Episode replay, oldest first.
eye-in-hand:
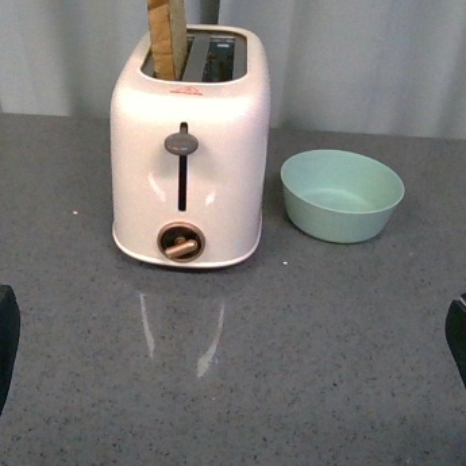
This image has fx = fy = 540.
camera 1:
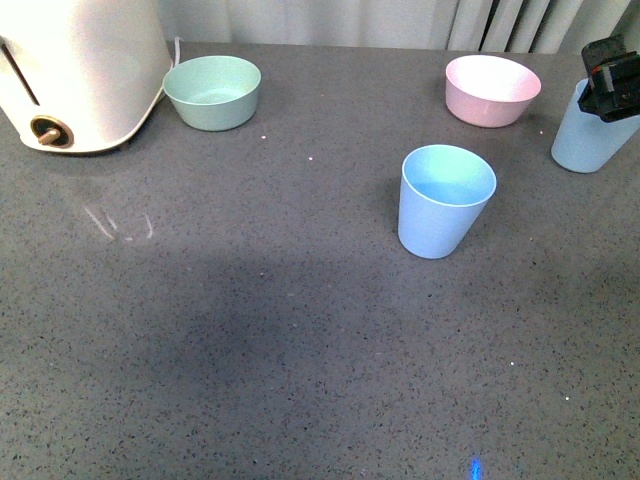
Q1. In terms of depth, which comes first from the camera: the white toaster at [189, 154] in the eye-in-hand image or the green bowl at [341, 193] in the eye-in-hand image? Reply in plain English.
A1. Looking at the white toaster at [189, 154] in the eye-in-hand image and the green bowl at [341, 193] in the eye-in-hand image, what sits nearer the lens is the white toaster.

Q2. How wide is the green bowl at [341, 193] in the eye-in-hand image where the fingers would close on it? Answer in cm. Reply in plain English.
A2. The span of the green bowl at [341, 193] in the eye-in-hand image from edge to edge is 11.5 cm.

